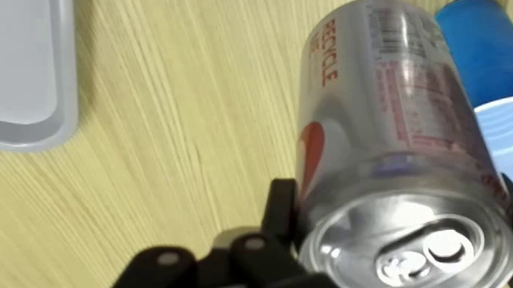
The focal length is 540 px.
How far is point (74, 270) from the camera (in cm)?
64.2
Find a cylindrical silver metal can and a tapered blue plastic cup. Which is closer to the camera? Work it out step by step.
Cylindrical silver metal can: pixel (401, 142), depth ≈ 13.6 cm
Tapered blue plastic cup: pixel (509, 82), depth ≈ 29.1 cm
Compare the depths: 13.6 < 29.1
Answer: cylindrical silver metal can
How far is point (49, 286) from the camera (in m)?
0.670
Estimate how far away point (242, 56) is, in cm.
40.5
